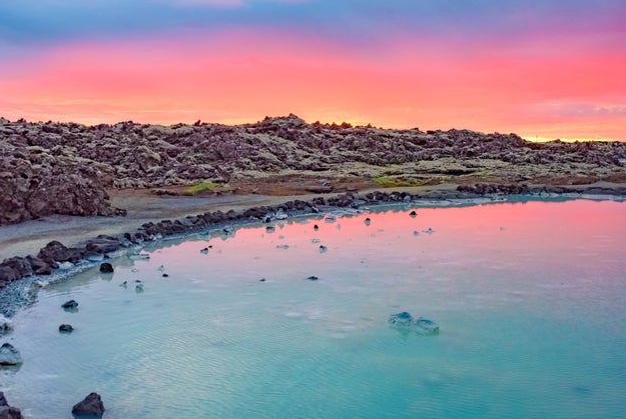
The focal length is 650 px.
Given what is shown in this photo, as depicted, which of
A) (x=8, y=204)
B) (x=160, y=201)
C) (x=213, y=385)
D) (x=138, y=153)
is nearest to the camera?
(x=213, y=385)

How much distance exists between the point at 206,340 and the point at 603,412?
5.57m

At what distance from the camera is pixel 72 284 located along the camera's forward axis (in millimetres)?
13237

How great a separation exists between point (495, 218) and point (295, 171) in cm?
1574

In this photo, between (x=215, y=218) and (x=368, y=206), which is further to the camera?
(x=368, y=206)

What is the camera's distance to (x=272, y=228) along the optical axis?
21245mm

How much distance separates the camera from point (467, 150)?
49225 millimetres

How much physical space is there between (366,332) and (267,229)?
36.7ft

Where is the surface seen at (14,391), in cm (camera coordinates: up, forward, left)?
(-217, 771, 357)

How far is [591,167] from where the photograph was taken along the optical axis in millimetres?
41828

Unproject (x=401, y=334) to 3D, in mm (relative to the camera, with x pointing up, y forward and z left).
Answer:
(-1936, 10168, -1377)

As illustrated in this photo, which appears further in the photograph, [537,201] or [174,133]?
[174,133]

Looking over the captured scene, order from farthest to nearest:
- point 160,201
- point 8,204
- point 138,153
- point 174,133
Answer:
1. point 174,133
2. point 138,153
3. point 160,201
4. point 8,204

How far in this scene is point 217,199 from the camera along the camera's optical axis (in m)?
26.8

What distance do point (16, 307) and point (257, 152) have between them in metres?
28.9

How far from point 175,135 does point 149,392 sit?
34690 millimetres

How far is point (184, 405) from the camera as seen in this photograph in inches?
298

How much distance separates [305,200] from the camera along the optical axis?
26.9 meters

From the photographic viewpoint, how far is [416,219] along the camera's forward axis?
23.9m

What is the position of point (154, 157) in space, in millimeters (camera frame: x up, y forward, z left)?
(2796, 35077, 8547)

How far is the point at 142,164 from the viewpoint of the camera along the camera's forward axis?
34.1 metres

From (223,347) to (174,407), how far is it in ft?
7.31

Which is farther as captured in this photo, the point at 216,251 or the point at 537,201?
the point at 537,201
